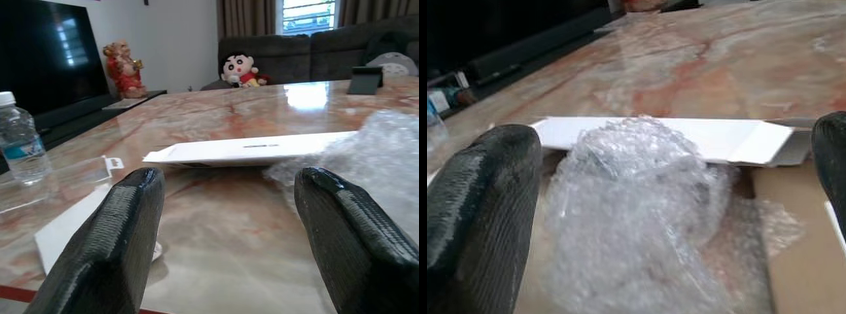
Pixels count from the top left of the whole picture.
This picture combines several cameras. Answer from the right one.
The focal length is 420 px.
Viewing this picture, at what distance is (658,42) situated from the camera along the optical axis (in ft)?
2.366

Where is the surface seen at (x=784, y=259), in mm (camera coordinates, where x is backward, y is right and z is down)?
(-191, 70, 49)

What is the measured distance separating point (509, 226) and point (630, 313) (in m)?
0.098

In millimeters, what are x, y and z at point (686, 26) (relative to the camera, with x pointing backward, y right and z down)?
(-756, 92, -234)

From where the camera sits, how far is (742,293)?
0.192 meters

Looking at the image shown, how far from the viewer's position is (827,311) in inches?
6.44

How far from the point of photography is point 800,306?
168 mm

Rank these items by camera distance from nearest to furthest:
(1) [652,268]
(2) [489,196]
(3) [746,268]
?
(2) [489,196] < (1) [652,268] < (3) [746,268]

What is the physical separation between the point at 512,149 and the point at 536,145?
17 mm

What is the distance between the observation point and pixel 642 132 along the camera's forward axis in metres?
0.183

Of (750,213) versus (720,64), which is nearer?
(750,213)

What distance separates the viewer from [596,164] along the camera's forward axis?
6.61 inches

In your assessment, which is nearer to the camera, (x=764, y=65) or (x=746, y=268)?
(x=746, y=268)

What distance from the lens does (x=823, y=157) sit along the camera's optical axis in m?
0.094

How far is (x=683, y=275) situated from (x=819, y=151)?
8.7 centimetres

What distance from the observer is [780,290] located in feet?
0.577

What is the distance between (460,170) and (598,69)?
63.2cm
